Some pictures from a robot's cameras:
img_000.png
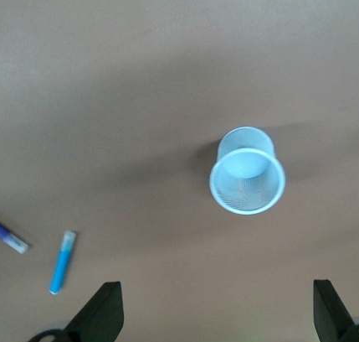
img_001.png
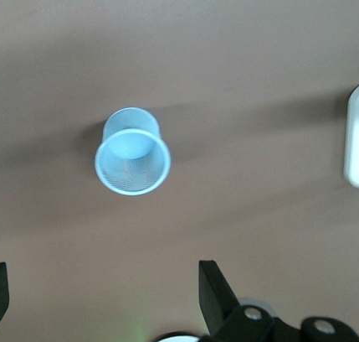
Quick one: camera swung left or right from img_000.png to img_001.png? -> right
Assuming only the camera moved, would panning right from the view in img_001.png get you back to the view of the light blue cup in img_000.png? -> no
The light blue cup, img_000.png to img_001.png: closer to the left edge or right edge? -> left edge
